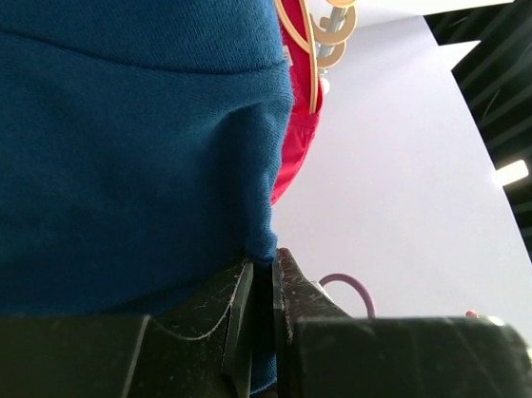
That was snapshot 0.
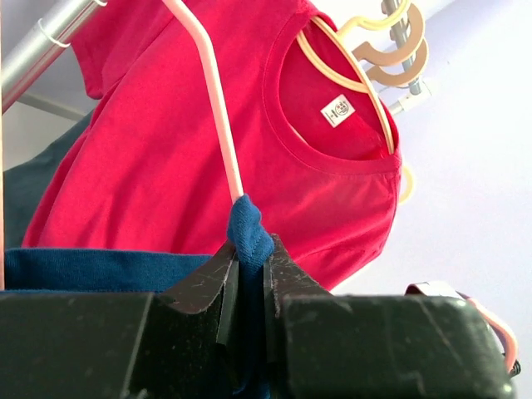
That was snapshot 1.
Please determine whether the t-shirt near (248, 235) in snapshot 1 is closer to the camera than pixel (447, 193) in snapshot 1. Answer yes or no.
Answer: Yes
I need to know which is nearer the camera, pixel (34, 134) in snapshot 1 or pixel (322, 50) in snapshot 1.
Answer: Pixel (322, 50) in snapshot 1
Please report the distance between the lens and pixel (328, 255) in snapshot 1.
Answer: 0.393 meters
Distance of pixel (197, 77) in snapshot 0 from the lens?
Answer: 0.104 meters
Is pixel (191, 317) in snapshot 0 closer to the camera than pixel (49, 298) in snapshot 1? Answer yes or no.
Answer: No
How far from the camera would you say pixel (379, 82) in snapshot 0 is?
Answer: 0.899 meters
